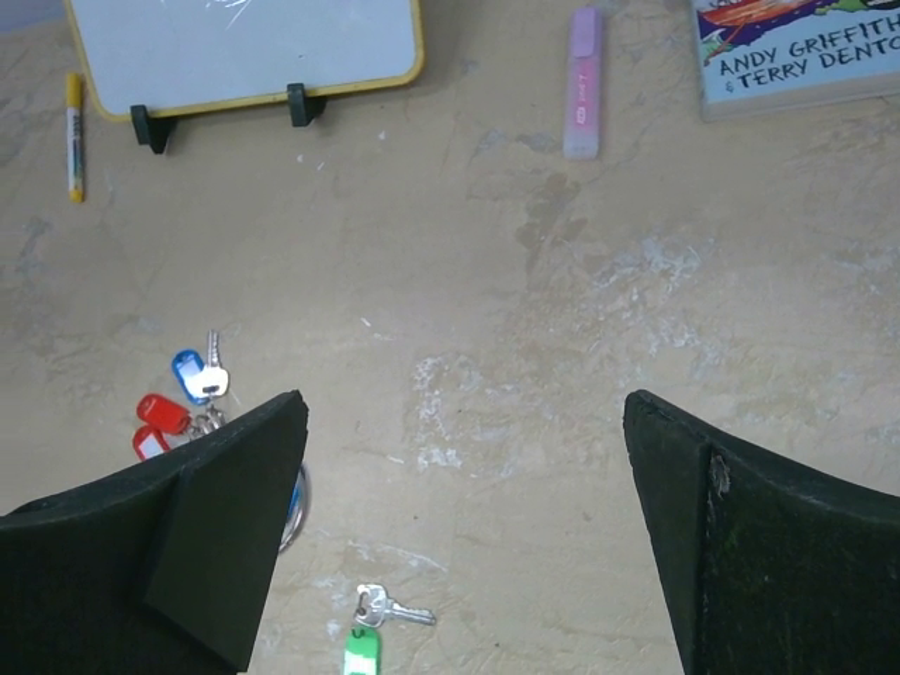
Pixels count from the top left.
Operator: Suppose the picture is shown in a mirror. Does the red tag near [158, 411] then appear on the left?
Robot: No
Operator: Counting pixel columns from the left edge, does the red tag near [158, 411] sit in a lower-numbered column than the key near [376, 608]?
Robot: Yes
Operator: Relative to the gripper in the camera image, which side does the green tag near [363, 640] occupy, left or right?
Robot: Left
